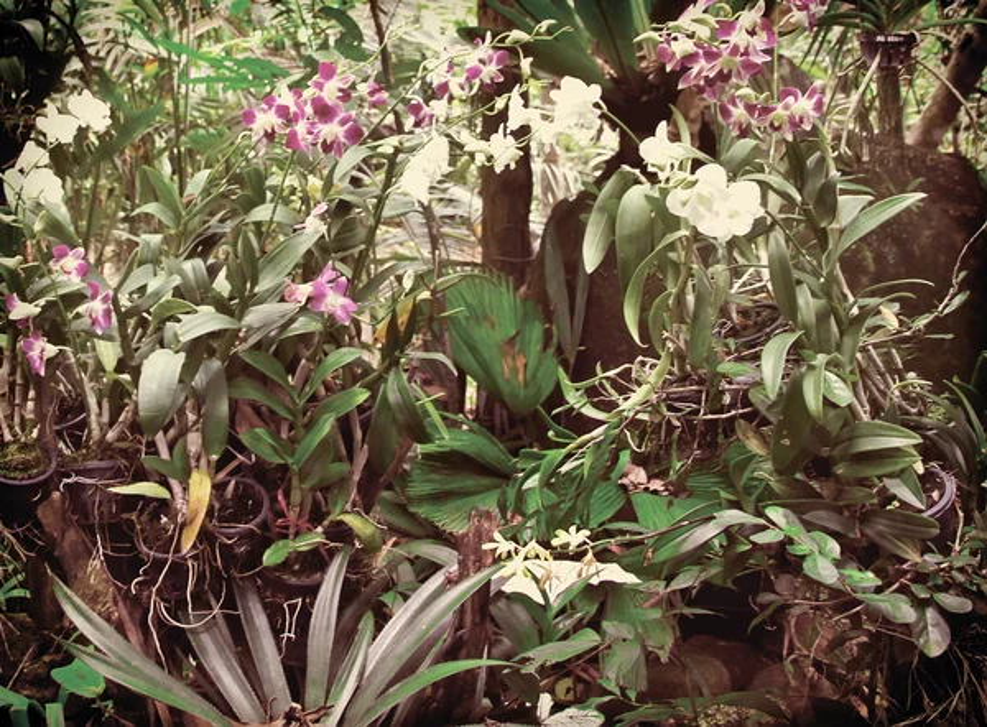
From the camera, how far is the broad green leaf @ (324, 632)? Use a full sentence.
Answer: The distance between the lens and the broad green leaf @ (324, 632) is 7.3 ft.
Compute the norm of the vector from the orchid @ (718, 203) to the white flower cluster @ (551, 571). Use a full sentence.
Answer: The 3D distance between the orchid @ (718, 203) and the white flower cluster @ (551, 571) comes to 1.9 ft.
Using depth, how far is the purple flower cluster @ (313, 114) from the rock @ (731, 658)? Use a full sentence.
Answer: The Euclidean distance from the purple flower cluster @ (313, 114) to the rock @ (731, 658) measures 4.1 ft.
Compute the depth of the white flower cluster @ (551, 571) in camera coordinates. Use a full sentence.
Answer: The camera's distance to the white flower cluster @ (551, 571) comes out to 6.8 ft.
